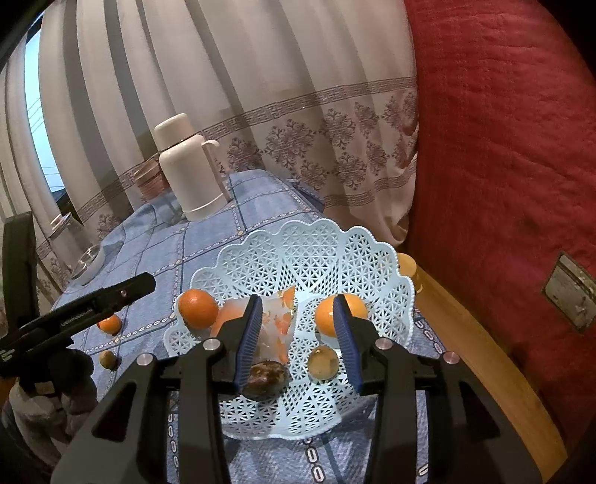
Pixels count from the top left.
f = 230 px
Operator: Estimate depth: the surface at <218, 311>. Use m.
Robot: 0.198 m.
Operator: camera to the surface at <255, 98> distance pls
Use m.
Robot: 0.589 m.
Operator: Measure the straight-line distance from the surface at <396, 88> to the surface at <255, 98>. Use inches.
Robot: 22.2 in.
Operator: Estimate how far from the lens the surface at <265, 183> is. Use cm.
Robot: 55.4 cm.
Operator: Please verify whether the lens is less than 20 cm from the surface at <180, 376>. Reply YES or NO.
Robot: YES.
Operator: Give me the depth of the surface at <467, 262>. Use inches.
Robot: 29.3 in.
